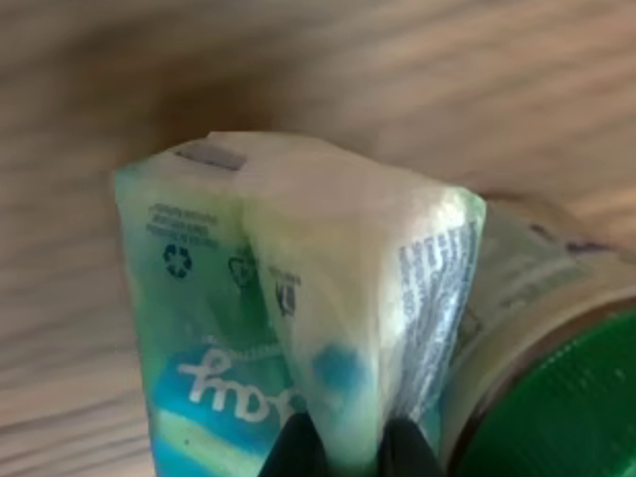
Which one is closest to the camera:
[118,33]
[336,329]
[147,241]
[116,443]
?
[336,329]

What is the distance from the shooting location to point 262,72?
13.4cm

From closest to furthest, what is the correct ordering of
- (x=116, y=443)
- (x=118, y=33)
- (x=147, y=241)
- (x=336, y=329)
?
(x=336, y=329)
(x=147, y=241)
(x=118, y=33)
(x=116, y=443)

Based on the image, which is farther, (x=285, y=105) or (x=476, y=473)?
(x=285, y=105)

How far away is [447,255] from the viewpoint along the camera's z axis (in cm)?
8.5

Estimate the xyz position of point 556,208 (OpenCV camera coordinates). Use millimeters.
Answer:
(57, -7, 154)

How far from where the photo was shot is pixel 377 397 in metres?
0.077

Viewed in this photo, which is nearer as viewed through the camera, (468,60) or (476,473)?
(476,473)

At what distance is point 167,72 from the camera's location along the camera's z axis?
0.131 metres

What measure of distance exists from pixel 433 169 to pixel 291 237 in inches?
2.91

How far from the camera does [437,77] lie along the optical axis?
141mm

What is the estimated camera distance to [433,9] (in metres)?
0.136

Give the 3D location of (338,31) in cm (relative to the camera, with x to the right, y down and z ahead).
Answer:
(0.4, -4.2, 13.4)

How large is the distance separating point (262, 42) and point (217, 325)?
6.3 centimetres

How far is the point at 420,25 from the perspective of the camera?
0.137 meters

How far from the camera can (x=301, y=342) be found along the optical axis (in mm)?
79

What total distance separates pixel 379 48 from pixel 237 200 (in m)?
0.063

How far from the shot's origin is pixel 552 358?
93mm

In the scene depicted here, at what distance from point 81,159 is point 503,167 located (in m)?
0.090

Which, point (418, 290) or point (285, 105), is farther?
point (285, 105)

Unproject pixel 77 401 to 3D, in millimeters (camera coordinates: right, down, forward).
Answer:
(-51, 35, 149)

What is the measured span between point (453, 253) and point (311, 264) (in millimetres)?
20

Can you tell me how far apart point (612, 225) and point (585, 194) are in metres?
0.012
